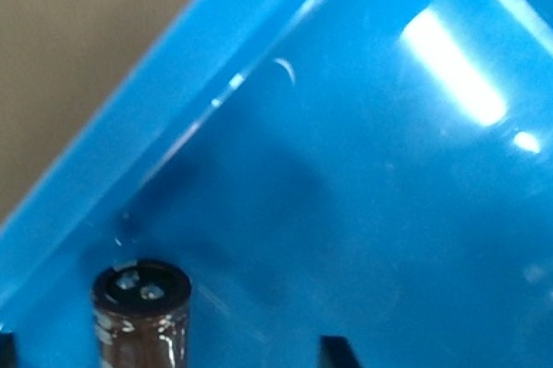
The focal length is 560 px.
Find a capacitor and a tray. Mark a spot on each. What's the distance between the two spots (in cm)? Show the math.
Capacitor: pixel (142, 364), depth ~ 15.9 cm
Tray: pixel (27, 242), depth ~ 14.1 cm
Gap across the image ~ 4.6 cm
Depth gap = 15.9 - 14.1 = 1.8 cm
Distance = sqrt(gap across the image**2 + depth gap**2) = sqrt(4.6**2 + 1.8**2) = 4.9 cm
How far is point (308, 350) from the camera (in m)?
0.185
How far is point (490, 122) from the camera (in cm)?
15.1
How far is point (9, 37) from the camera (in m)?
0.157
